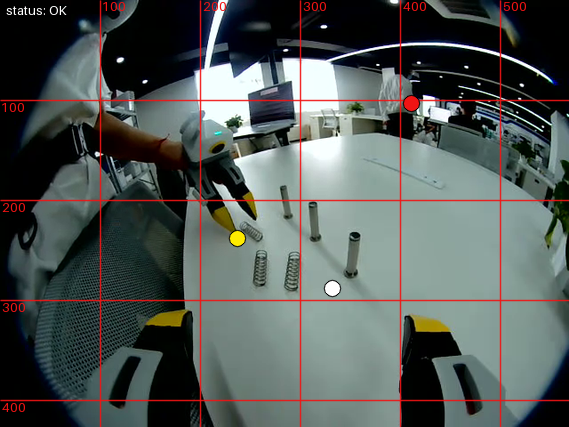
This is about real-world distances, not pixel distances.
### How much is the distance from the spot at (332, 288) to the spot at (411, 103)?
207.3 centimetres

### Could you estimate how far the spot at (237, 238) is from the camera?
30.0 centimetres

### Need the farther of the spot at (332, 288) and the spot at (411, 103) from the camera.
The spot at (411, 103)

